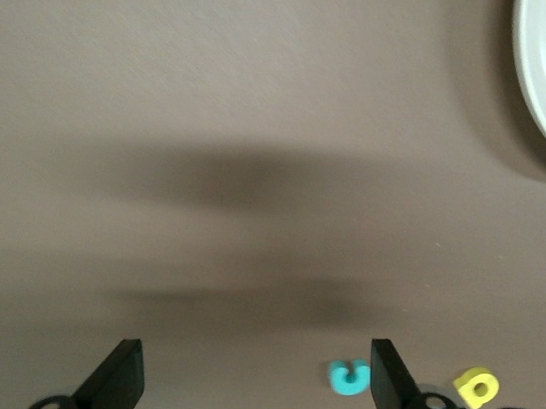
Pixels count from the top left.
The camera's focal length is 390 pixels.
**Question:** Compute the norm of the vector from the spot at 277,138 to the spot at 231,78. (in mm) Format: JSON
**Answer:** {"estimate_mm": 39}

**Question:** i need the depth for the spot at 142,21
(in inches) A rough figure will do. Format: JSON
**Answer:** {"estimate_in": 7}

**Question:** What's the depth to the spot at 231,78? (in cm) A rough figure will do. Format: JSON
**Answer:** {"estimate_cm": 20}

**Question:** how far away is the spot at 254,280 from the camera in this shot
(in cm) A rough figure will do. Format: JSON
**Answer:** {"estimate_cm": 22}

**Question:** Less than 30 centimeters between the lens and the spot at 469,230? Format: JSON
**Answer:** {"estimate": true}

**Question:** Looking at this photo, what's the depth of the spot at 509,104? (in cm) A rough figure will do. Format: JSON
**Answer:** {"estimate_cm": 21}

